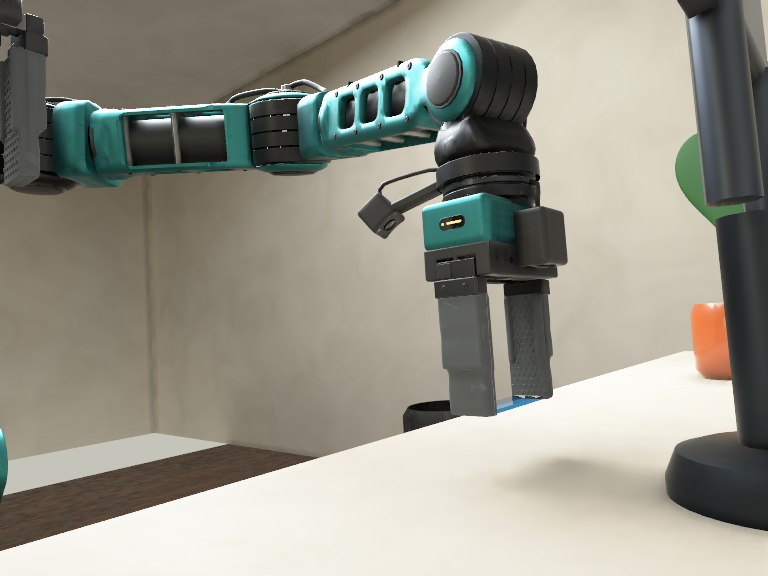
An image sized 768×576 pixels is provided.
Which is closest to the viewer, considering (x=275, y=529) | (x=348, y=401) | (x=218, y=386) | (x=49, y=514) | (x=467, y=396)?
(x=275, y=529)

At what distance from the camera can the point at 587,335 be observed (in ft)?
8.268

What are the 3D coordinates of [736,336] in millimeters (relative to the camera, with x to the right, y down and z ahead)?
(174, 24, 278)

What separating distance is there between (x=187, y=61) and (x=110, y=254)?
1966 millimetres

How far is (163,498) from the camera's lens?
293.1 cm

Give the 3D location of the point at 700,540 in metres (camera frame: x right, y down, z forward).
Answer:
(0.130, 0.104, 0.231)

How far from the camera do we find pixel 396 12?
10.735ft

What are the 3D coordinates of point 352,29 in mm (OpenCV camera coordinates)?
(-196, -1610, 3504)

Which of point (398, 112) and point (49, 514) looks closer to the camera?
point (398, 112)

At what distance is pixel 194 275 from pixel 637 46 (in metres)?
3.610

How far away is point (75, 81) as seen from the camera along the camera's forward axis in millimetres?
4011

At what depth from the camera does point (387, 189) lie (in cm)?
330.0

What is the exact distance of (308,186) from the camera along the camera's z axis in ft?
12.316

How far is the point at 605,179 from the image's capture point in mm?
2477

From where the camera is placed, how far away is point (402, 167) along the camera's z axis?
10.592 ft

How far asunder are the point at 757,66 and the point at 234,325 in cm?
421.8

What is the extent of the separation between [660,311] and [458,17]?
72.17 inches

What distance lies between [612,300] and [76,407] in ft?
13.825

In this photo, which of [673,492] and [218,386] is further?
[218,386]

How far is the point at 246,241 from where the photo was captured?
13.775ft

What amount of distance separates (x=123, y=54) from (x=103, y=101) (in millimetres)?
842

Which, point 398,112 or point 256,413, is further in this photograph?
point 256,413

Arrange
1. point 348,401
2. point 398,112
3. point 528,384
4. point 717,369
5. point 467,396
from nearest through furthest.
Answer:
1. point 467,396
2. point 528,384
3. point 398,112
4. point 717,369
5. point 348,401
